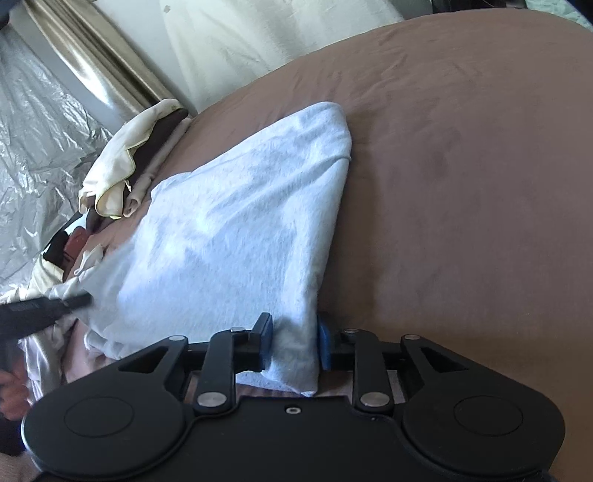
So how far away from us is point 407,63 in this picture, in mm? ~286 millimeters
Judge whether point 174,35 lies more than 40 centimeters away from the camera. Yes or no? yes
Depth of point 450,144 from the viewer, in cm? ~17.4 centimeters
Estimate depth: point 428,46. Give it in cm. ~29.5 centimeters
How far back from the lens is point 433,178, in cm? ~16.6 centimeters
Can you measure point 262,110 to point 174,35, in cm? ~81.6 centimeters
